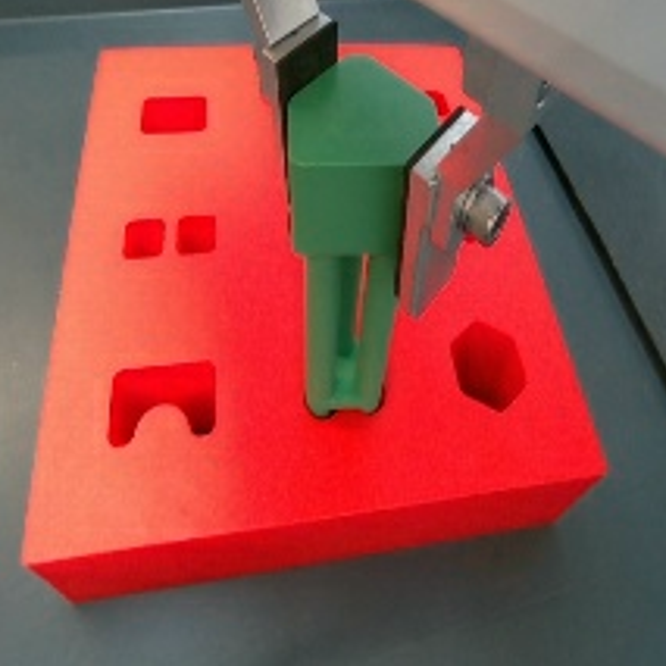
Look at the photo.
<question>Which would the camera see as farther away: the spot at pixel 420,101 or the spot at pixel 342,517?</question>
<answer>Probably the spot at pixel 342,517.</answer>
<question>Report the depth value at the spot at pixel 333,76.</question>
<answer>Somewhere near 141 mm.</answer>
<question>Given 390 mm, is the spot at pixel 85,239 nearer the camera than that? Write 1 for yes and 0 for no.</question>
<answer>1</answer>
<question>quick q: the spot at pixel 558,642 under 400 mm from the cam? Write 1 for yes and 0 for no.</question>
<answer>1</answer>
<question>From this vantage point, how far off is the spot at pixel 17,545?</question>
<answer>Depth: 218 mm.</answer>
<question>From the spot at pixel 267,542, how far is the spot at pixel 420,101?</question>
<answer>My estimate is 135 mm.</answer>
<question>Checking: how far is the spot at pixel 85,239 from the spot at pixel 558,642?</question>
<answer>My estimate is 263 mm.</answer>
